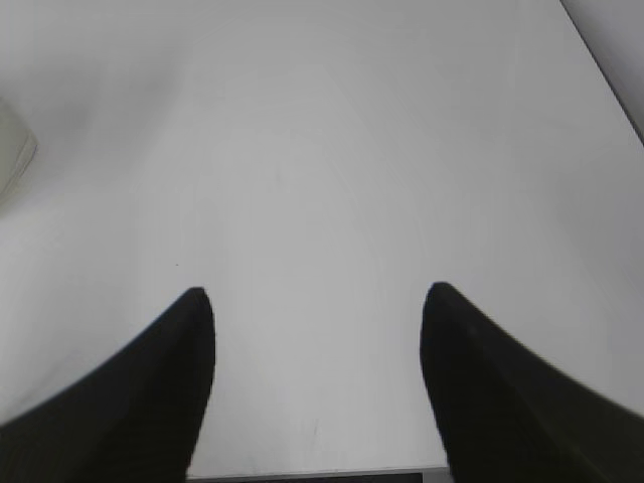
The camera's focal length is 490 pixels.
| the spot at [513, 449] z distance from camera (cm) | 7.1 |
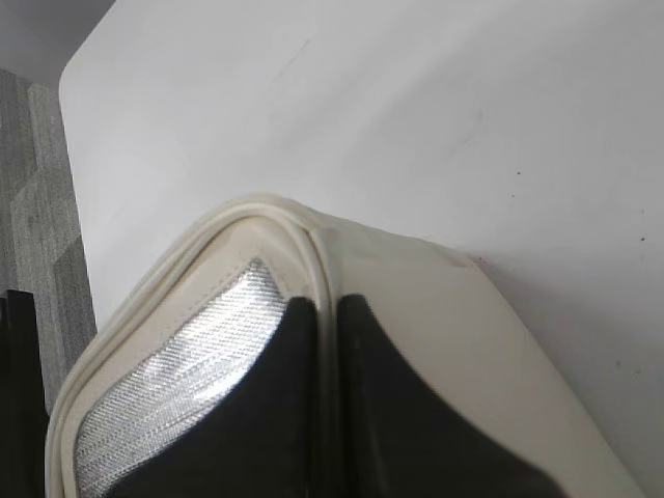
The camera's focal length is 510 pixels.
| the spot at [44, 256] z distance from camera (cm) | 167.3 |
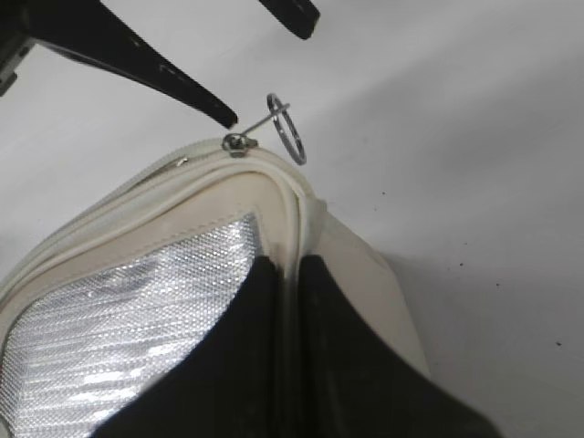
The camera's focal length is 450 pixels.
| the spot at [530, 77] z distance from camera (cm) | 25.2 |
